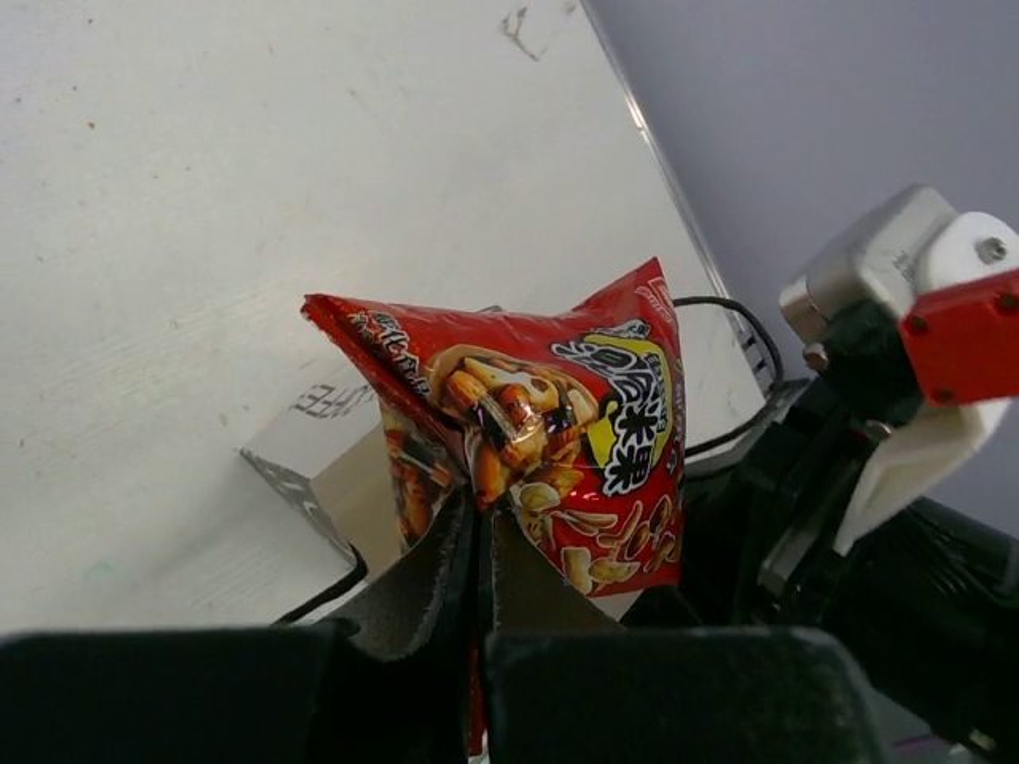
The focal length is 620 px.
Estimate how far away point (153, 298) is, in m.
0.38
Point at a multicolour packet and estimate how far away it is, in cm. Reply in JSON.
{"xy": [558, 413], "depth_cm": 12.9}
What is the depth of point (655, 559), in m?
0.17
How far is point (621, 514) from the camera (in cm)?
15.0
